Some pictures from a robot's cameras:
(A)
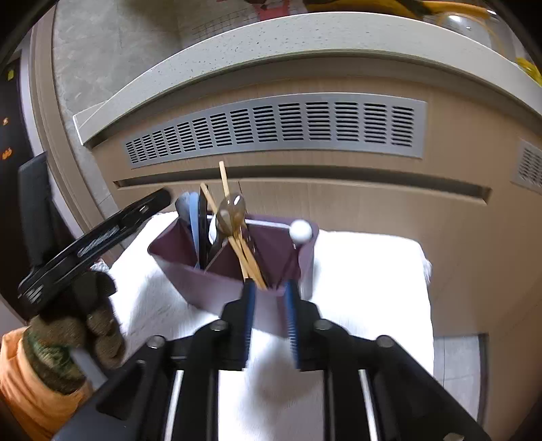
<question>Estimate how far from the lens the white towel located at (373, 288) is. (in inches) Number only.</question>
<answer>9.6</answer>
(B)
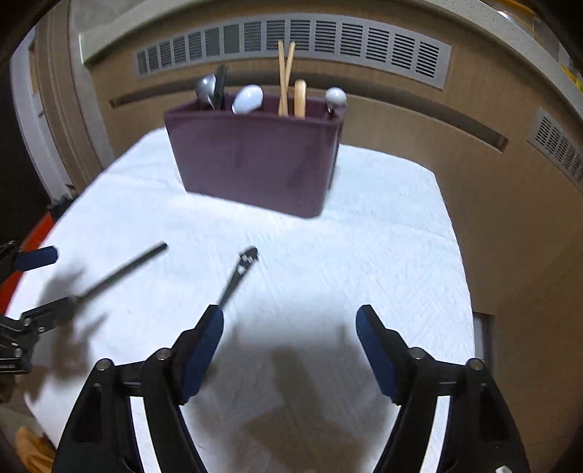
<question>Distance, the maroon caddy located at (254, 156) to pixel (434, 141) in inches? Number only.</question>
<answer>11.5</answer>
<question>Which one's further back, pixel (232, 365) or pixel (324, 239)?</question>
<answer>pixel (324, 239)</answer>
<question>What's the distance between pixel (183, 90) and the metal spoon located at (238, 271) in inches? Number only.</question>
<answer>15.6</answer>
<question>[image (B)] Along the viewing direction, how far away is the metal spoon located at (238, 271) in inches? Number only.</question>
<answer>7.3</answer>
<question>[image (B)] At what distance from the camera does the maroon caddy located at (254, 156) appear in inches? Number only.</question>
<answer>7.6</answer>
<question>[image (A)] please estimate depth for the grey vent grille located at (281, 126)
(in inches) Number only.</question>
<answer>10.2</answer>
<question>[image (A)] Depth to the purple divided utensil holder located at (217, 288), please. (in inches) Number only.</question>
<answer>7.5</answer>
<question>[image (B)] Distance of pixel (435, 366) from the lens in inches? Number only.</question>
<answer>2.3</answer>
